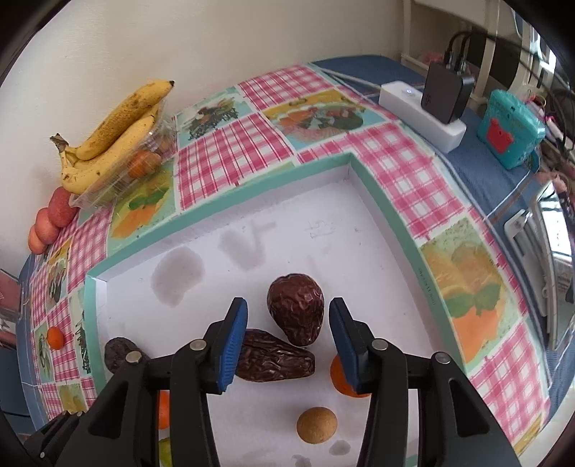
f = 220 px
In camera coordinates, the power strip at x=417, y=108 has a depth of 0.18 metres.
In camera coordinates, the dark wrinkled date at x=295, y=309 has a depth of 0.11 metres.
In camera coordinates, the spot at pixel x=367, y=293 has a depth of 0.14 metres.
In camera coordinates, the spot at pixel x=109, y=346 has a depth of 0.12 metres.
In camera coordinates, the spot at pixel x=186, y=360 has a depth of 0.07 metres.
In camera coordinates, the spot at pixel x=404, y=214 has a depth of 0.16 metres.
